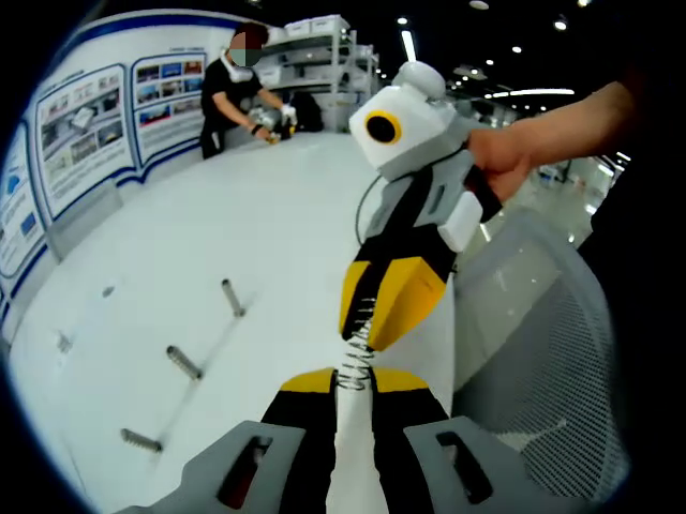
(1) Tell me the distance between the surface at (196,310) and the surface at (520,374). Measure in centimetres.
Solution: 41.4cm
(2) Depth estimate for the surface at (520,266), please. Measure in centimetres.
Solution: 22.5cm
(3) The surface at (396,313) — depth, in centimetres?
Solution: 10.3cm
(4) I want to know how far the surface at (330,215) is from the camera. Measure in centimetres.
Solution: 46.9cm
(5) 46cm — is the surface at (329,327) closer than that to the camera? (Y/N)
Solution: Y
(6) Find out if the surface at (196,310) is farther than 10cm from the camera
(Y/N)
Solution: Y
